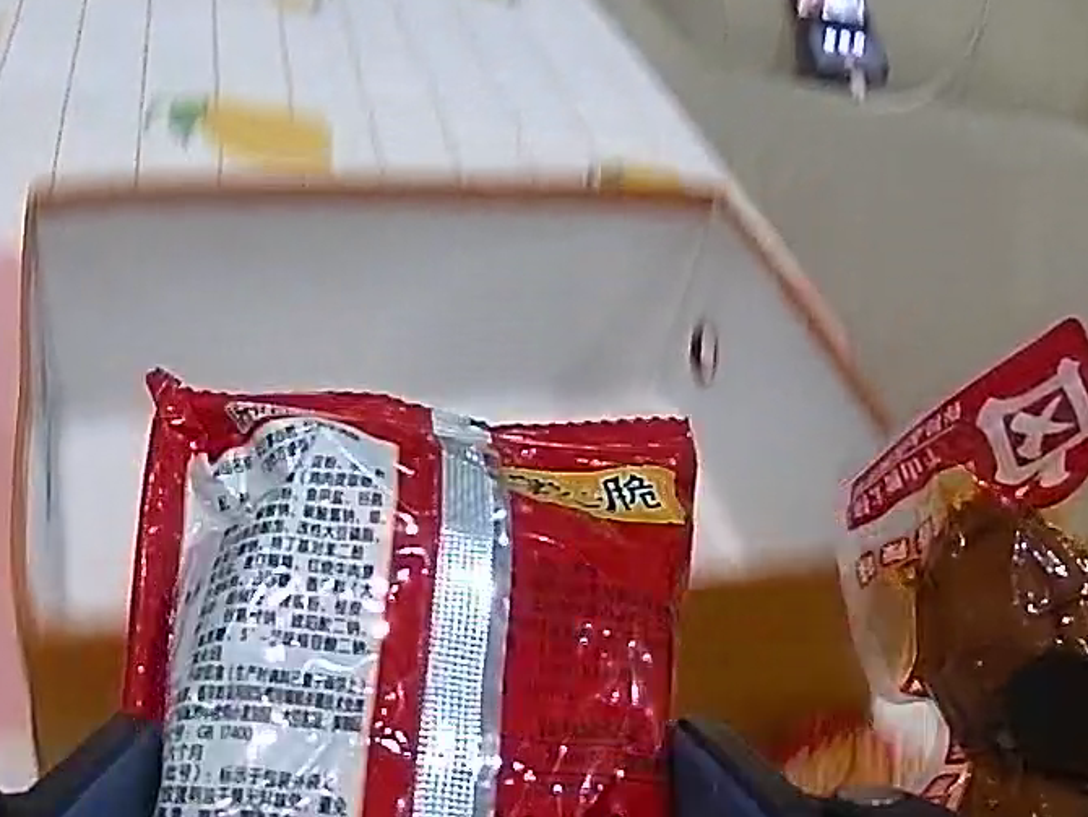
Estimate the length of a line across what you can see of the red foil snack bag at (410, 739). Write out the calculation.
True size ≈ 6.1 cm
Edge pixels: (159, 720), (661, 758)
Size in the image = √((661 - 159)² + (758 - 720)²) = 503 px
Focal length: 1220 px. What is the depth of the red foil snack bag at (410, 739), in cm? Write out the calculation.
Distance from the camera = focal length · true size / size in the image = 1220 · 6.1 / 503 = 14.8 cm
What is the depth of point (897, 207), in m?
0.794
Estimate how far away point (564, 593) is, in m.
0.152
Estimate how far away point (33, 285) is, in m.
0.415
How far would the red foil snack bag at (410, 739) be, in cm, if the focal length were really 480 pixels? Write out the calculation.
Distance from the camera = focal length · true size / size in the image = 480 · 6.1 / 503 = 5.8 cm
